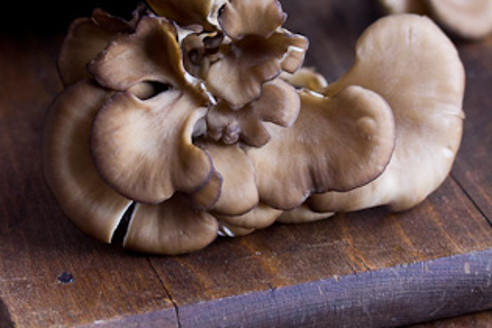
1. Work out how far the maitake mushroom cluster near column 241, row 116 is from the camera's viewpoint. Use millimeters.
That's 457 millimetres.
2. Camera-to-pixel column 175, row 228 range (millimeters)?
470 millimetres.
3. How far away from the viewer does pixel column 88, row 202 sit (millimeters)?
468 millimetres, roughly.
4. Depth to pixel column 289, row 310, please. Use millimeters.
That's 468 millimetres.
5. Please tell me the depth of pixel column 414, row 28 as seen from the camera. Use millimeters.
I'd say 494 millimetres.
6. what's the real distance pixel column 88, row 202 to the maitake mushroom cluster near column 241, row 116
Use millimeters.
59 millimetres
